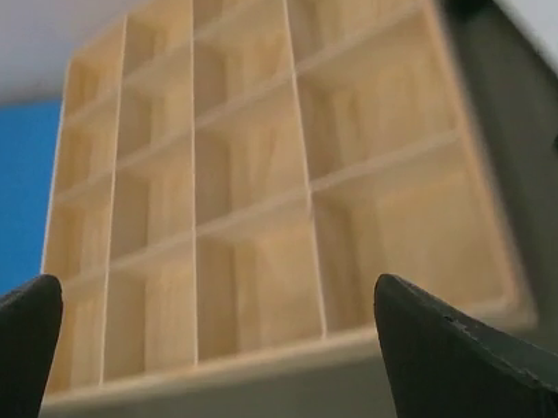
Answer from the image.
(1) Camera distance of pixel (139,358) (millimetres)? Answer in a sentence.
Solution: Its depth is about 477 millimetres.
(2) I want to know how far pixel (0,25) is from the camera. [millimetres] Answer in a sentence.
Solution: It's roughly 646 millimetres from the lens.
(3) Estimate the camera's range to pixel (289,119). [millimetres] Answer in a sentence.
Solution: It's roughly 481 millimetres from the lens.
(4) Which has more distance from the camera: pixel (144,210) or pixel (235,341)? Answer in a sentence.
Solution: I'd go with pixel (144,210).
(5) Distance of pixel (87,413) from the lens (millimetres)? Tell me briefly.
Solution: Roughly 507 millimetres from the viewpoint.
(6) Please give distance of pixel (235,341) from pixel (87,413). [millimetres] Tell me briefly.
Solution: 197 millimetres
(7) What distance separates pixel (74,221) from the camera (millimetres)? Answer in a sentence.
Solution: Pixel (74,221) sits about 590 millimetres away.
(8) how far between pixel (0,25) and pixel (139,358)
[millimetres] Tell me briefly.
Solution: 463 millimetres
